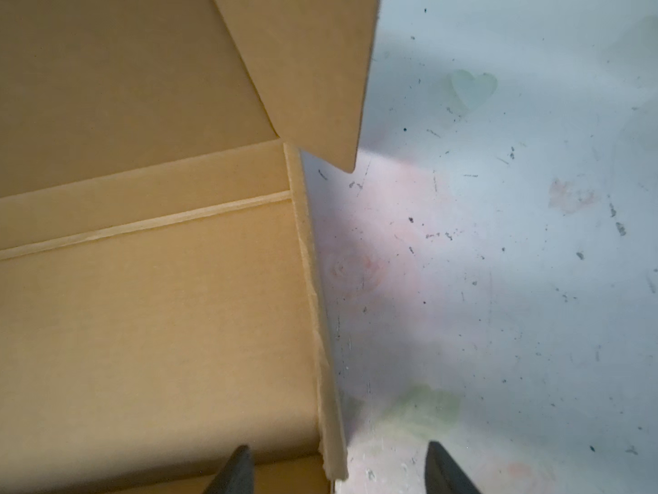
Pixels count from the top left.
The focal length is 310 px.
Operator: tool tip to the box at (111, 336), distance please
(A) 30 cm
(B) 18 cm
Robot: (B)
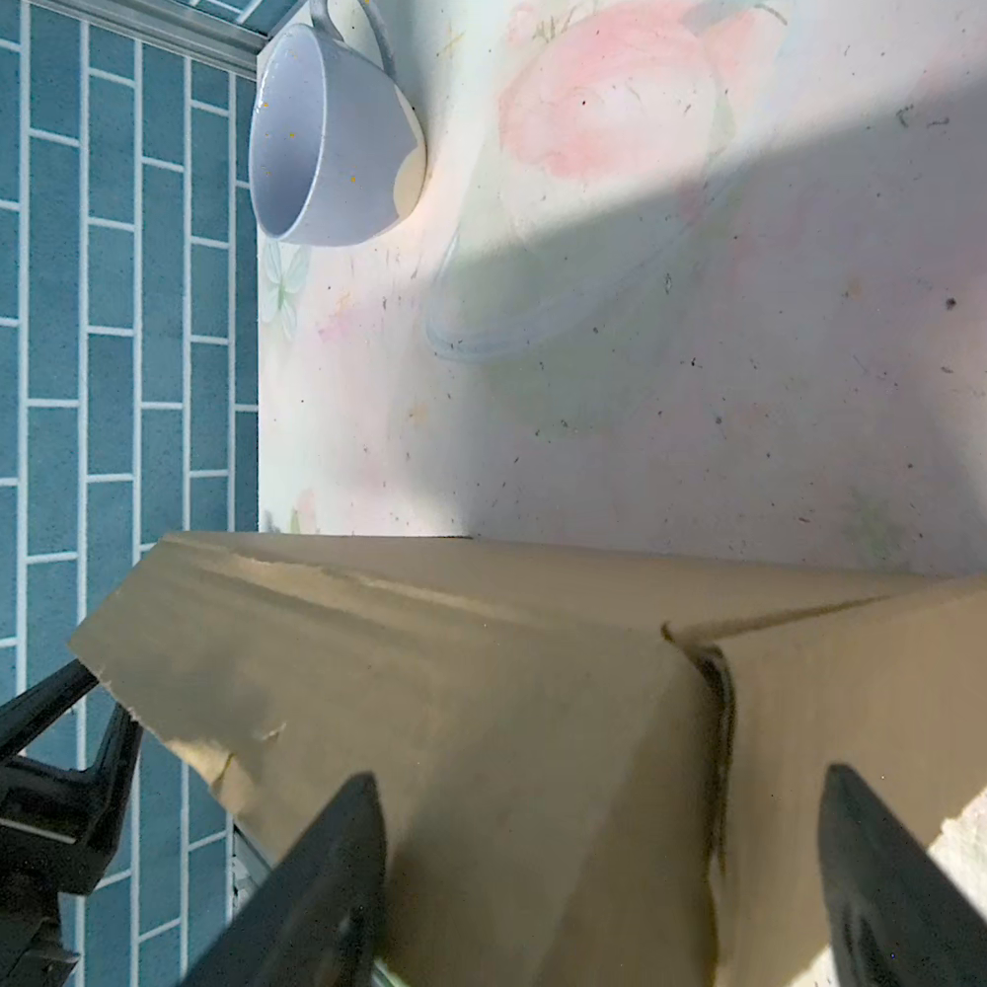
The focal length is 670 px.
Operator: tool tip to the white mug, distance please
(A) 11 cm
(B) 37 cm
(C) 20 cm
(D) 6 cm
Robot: (B)
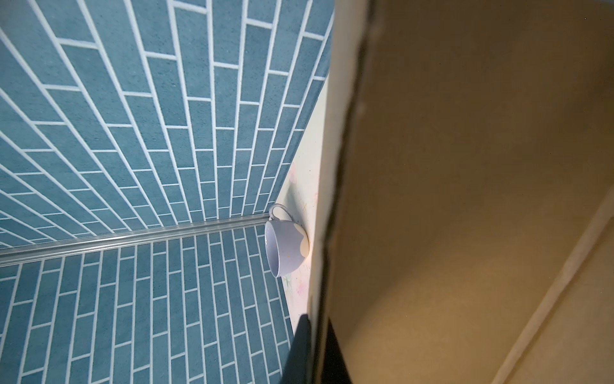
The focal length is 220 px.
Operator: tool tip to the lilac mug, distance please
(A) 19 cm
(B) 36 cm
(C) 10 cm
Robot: (B)
